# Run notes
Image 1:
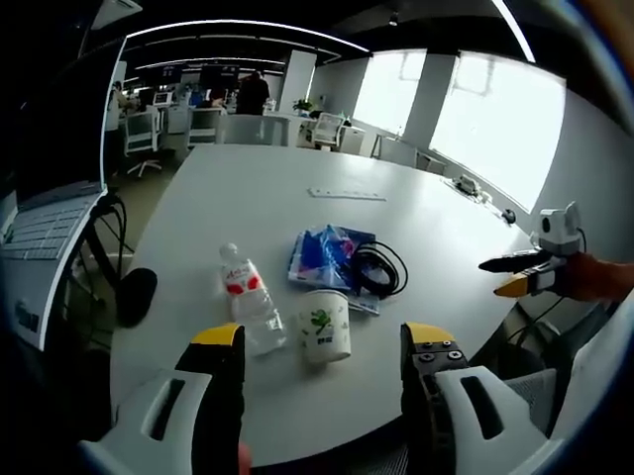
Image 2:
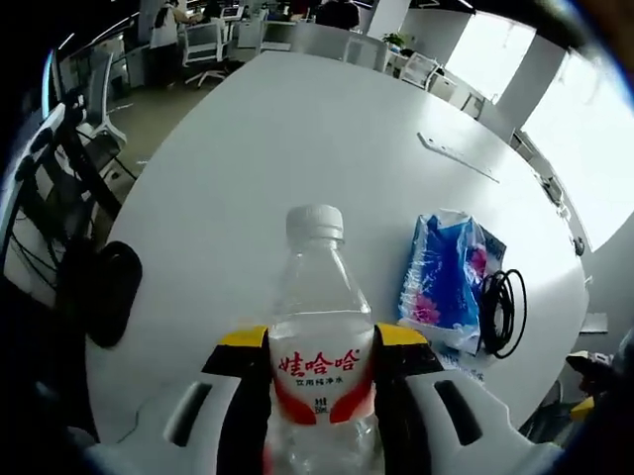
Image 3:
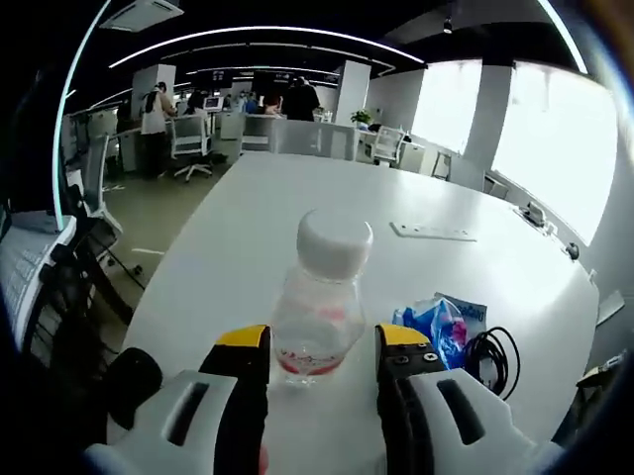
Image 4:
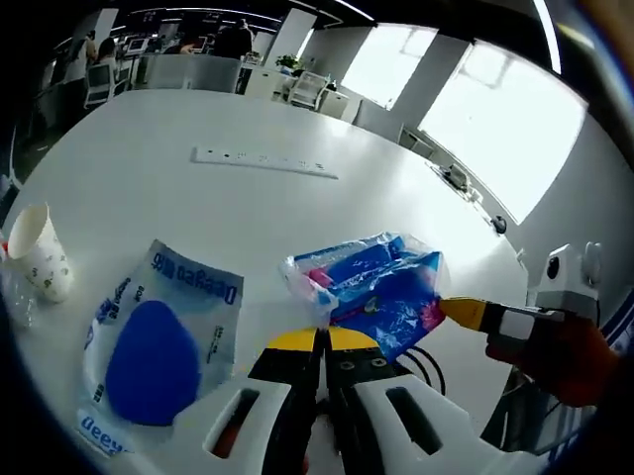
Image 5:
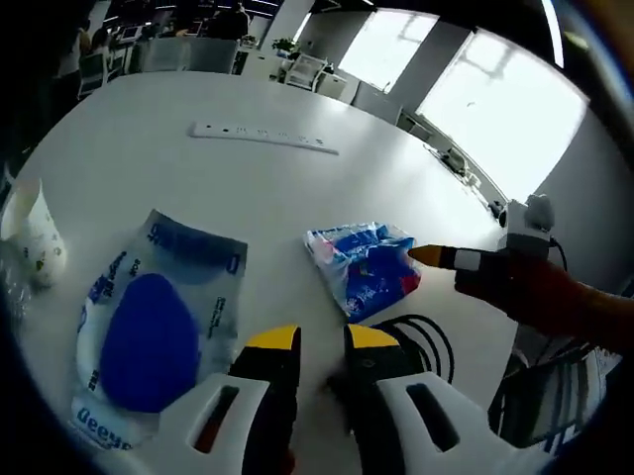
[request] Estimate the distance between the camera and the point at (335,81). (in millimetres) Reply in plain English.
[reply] Roughly 2632 mm from the viewpoint.
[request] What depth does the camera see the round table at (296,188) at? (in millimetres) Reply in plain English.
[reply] 276 mm.
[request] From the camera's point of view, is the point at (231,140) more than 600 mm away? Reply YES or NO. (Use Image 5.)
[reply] NO
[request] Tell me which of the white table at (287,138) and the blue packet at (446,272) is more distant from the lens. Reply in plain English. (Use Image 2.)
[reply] The white table is farther.
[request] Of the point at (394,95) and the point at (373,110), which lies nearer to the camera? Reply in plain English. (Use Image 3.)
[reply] Going with the point at (394,95).
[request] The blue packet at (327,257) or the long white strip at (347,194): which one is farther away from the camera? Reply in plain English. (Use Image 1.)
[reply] I'd go with the long white strip.
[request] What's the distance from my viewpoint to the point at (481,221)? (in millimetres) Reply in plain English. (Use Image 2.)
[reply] Roughly 284 mm.
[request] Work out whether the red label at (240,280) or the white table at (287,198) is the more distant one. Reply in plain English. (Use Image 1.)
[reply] The more distant is the white table.
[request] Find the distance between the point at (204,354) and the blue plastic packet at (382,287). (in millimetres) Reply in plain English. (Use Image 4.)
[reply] It comes to 143 mm.
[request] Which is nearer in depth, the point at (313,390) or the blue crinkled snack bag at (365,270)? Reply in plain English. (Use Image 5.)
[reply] The point at (313,390).
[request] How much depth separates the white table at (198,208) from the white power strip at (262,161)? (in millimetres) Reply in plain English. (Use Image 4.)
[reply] Roughly 130 mm.
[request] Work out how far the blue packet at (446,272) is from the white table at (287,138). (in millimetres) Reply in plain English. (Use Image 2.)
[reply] About 247 mm, straight-line.
